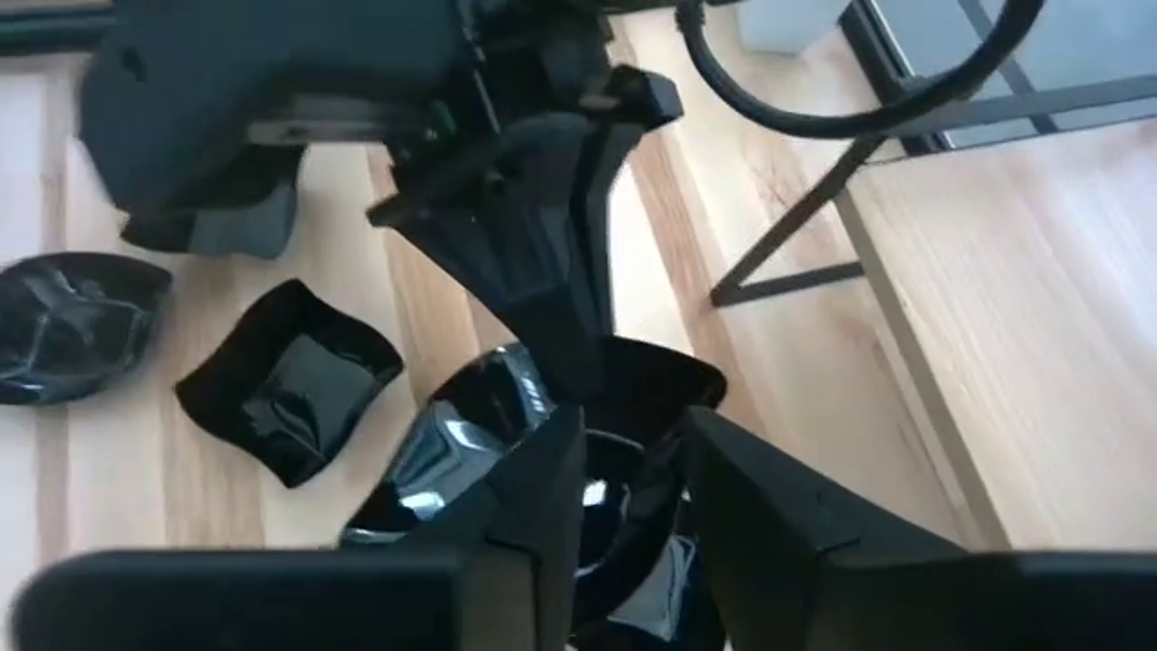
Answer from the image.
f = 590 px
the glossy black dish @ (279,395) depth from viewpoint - 12.4 in
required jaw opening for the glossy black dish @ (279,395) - 3.2 in
